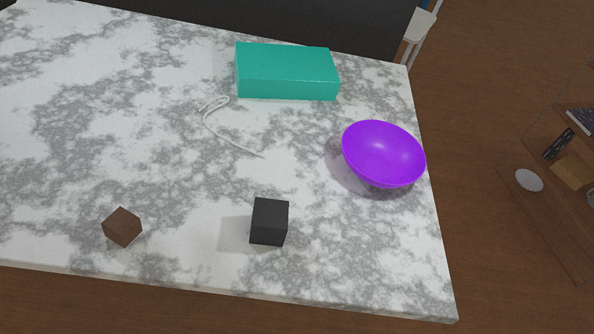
i need the depth for the block at (269,222)
(Unit: cm) No need to be exact.
70 centimeters
I'd like to know the distance between the box at (285,72) and the bowl at (382,154). (Unit: cm) No need to be exact.
32 centimeters
Using depth, how far is the block at (269,222) from point (437,258) (cm)? No need to be exact.
36 centimeters
Length of the straight line joining point (351,102) and point (400,97) (cm)? No need to be exact.
16 centimeters
Say how far point (224,35) is from point (277,186). (Unit: cm) No need to be exact.
56 centimeters
I'd like the distance from the camera to the box at (285,72). (Unit: cm) No need to be exact.
99 centimeters
